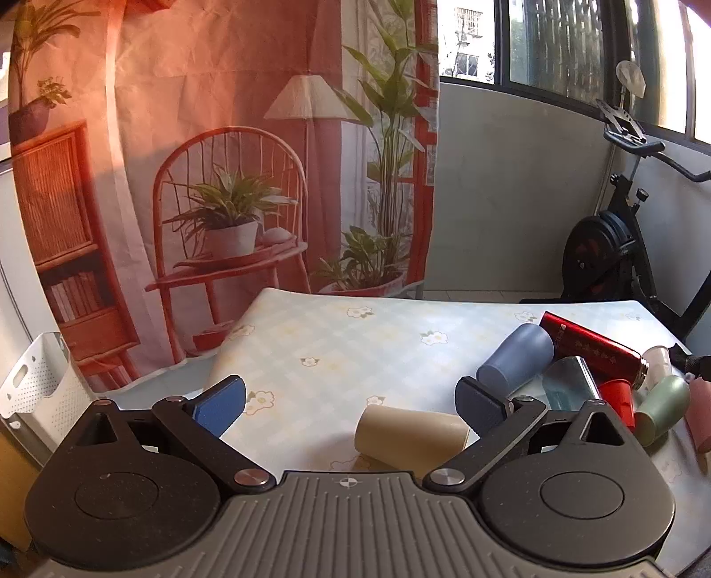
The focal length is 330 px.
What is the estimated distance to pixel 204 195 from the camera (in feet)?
2.342

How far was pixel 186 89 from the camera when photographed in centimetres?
56.4

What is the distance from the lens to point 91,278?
1.997 ft

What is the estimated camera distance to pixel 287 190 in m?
0.832

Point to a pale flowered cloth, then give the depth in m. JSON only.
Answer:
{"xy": [347, 351], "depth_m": 0.475}

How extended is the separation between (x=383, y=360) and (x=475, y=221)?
1.199 m

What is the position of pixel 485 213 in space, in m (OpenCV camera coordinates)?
(0.626, -0.403, 1.414)

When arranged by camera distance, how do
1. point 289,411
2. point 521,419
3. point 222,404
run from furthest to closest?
point 289,411 > point 222,404 > point 521,419

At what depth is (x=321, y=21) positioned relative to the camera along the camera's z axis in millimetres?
636

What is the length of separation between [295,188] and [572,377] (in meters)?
0.765

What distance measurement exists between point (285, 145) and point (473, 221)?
0.994 meters

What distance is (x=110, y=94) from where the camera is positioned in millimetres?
465

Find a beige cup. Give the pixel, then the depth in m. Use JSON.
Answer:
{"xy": [409, 438], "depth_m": 0.277}

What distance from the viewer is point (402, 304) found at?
23.18 inches

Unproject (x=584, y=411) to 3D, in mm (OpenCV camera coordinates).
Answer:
(71, 33, 78)

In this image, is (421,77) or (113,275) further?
(421,77)

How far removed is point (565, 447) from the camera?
0.063 m

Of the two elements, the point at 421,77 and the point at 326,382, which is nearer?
the point at 326,382

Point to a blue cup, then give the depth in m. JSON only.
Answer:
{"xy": [516, 363], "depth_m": 0.372}

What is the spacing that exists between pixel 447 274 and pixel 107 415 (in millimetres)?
1602

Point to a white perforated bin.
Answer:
(40, 387)
